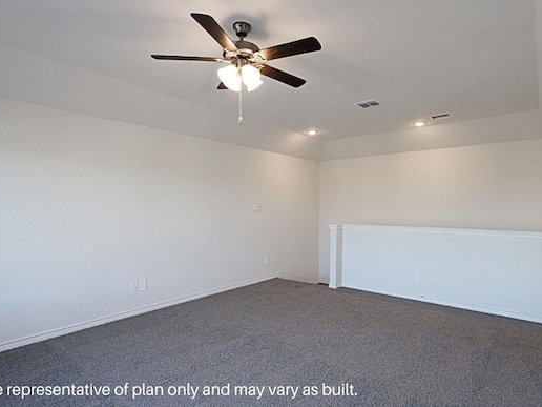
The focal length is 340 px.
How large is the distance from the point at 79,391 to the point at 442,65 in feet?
12.3

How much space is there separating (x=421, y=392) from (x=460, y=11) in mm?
2497

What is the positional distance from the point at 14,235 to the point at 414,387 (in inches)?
140

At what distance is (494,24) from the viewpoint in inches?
86.2

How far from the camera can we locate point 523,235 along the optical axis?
3737 mm

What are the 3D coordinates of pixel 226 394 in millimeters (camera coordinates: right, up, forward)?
(-296, -1284, 2292)

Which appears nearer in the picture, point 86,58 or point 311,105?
point 86,58

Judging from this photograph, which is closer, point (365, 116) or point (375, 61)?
point (375, 61)

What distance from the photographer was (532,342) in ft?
10.1

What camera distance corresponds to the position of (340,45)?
8.45 ft

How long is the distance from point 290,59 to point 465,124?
305cm

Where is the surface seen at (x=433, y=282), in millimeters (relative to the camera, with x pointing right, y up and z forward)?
(2167, -1050, 4417)

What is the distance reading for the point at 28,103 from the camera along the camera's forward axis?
10.6 ft

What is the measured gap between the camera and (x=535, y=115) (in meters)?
3.99

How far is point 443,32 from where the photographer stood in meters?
2.32

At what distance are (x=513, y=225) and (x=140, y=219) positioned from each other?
16.4ft

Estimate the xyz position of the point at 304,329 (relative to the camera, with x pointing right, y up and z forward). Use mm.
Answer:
(341, -1282, 3433)

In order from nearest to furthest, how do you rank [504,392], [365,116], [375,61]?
[504,392] → [375,61] → [365,116]

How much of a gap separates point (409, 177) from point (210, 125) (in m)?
3.36

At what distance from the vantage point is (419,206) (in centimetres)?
550

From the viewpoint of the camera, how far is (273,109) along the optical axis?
429cm

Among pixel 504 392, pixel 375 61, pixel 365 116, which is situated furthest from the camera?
pixel 365 116
